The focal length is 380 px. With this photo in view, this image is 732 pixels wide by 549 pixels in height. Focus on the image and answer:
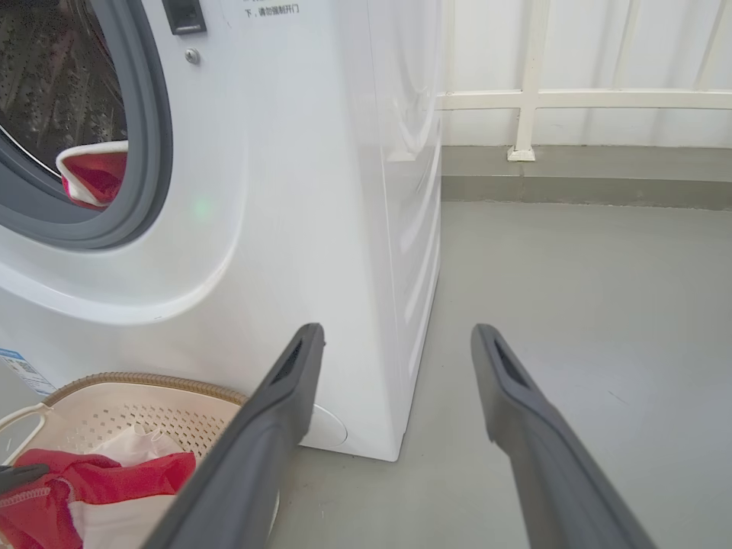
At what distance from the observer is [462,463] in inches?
17.81

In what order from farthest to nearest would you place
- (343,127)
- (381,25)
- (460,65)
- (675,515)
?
1. (460,65)
2. (675,515)
3. (381,25)
4. (343,127)

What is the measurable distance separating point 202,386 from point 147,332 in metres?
0.082

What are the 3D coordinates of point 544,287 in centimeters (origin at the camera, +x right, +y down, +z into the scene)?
(35.2, 2.6, 72.3)

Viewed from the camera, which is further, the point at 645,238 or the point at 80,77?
the point at 645,238

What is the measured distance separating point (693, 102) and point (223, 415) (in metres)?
1.242

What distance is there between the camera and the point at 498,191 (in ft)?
3.401

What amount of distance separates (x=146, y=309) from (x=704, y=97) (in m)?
1.265

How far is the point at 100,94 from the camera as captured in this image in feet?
2.090

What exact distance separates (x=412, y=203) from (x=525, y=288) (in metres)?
0.435

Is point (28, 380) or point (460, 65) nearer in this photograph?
point (28, 380)

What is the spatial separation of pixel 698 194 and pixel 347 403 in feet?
3.382

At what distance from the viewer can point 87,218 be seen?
0.368 metres

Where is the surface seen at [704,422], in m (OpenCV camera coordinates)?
(0.451, 0.196, 0.449)

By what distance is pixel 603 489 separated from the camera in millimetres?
57

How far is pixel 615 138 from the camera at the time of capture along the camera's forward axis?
3.553 feet

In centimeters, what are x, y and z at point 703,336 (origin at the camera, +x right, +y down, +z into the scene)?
(55.4, 10.0, 56.8)

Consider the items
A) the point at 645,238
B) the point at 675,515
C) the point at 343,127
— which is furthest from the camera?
the point at 645,238

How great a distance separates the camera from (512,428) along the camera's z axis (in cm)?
7.7

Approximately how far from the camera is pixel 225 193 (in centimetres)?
28.4

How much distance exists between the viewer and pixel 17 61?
53.6cm

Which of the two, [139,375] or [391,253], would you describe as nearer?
[391,253]

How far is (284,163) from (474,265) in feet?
2.108
